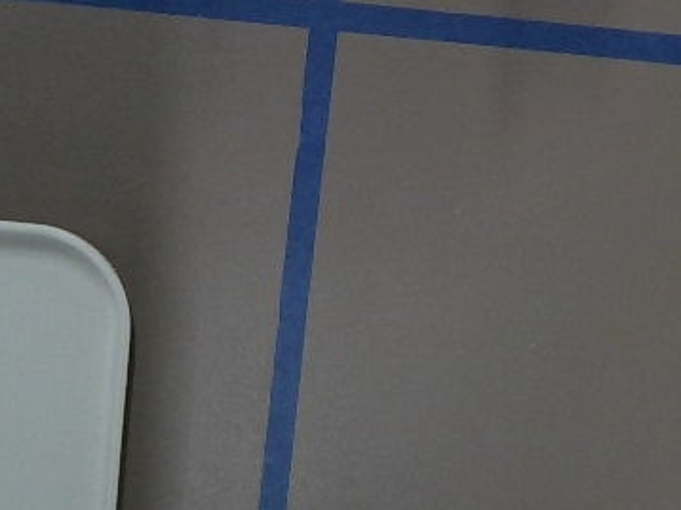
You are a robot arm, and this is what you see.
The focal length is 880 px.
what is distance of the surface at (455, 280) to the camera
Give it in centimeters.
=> approximately 31.5 cm
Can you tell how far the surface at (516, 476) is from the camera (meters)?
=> approximately 0.331 m
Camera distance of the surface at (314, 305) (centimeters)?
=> approximately 31.4 cm
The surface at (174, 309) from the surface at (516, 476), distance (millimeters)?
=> approximately 138 mm
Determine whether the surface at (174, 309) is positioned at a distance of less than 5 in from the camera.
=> no
